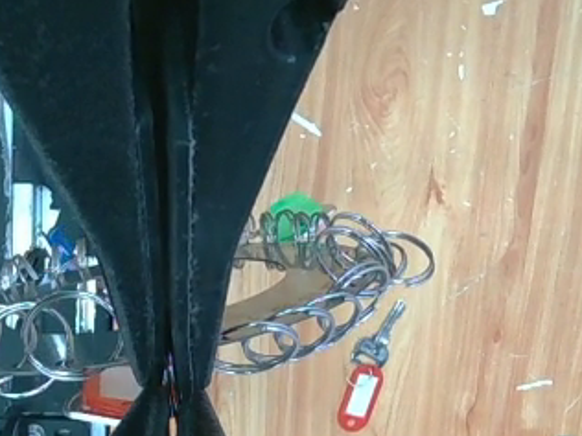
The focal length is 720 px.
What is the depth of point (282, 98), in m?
0.090
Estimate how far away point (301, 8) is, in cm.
7.7
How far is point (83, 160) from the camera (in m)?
0.090
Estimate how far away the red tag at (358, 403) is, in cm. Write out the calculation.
True size ≈ 4.8 cm
Edge pixels: (349, 431), (371, 365)
Size in pixels = √((371 − 349)² + (431 − 365)²) = 70 px
Depth = focal length × true size / size in pixels = 720 × 4.8 / 70 = 49.4 cm
